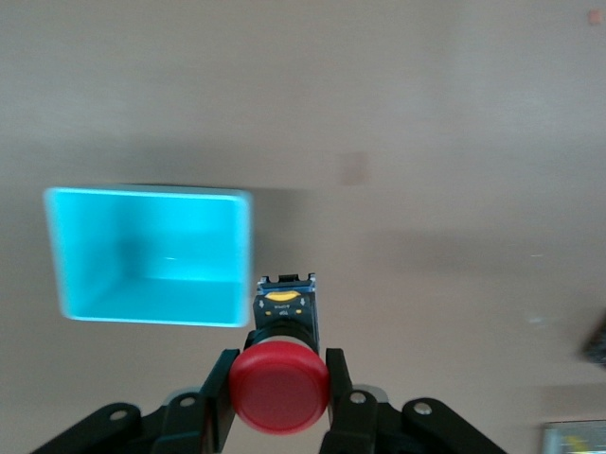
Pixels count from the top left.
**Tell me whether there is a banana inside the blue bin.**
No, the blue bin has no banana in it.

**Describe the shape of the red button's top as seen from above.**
Round, like a disc

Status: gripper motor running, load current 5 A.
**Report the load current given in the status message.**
The load current is 5 A.

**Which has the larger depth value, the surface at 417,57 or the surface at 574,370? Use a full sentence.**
Comparing the surface at 417,57 with the surface at 574,370, the object at greater depth is the surface at 574,370.

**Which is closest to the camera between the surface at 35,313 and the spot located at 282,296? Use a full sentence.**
Between the surface at 35,313 and the spot located at 282,296, the one that comes first in depth is the spot located at 282,296.

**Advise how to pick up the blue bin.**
Grip one of its side walls at the rim and lift it slowly, keeping it level.

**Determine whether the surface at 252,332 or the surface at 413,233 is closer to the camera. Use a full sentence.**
Measured from the camera, the closer of the surface at 252,332 and the surface at 413,233 is the surface at 252,332.

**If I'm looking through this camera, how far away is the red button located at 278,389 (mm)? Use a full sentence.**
The estimated depth of the red button located at 278,389 from the camera is 128 mm.

